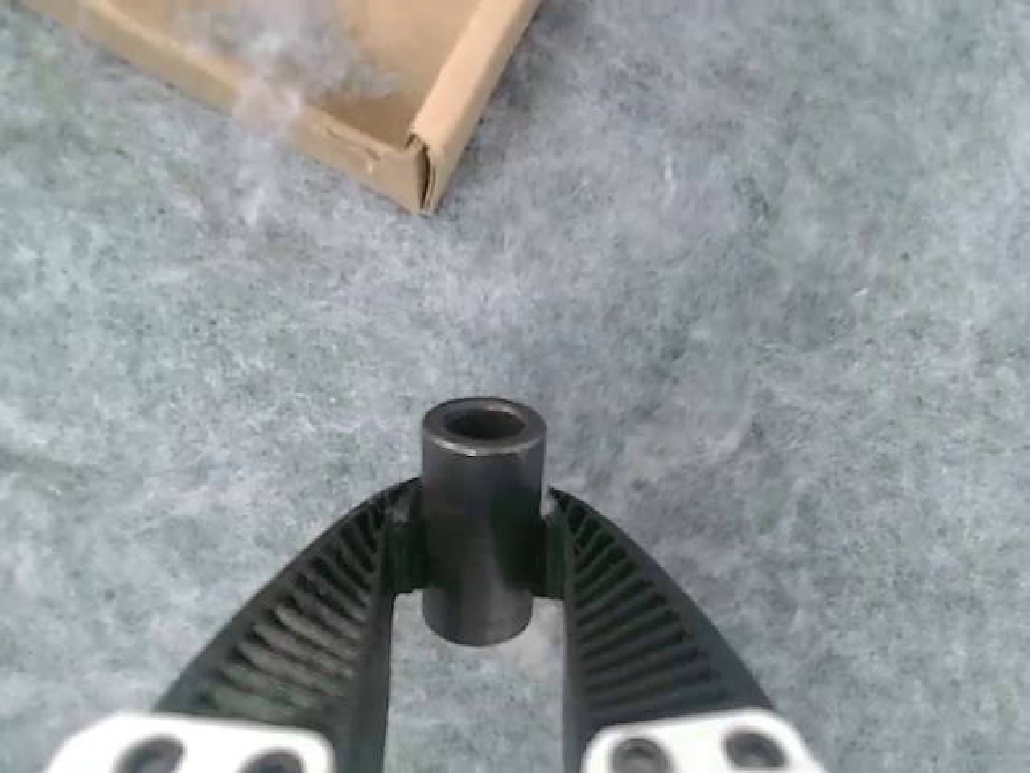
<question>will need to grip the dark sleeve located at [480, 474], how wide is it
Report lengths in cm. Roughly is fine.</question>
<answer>Roughly 2 centimeters.</answer>
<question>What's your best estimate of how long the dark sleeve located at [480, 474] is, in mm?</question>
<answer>Roughly 41 millimeters.</answer>
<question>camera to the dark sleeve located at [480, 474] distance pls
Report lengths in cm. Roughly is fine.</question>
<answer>Roughly 11 centimeters.</answer>
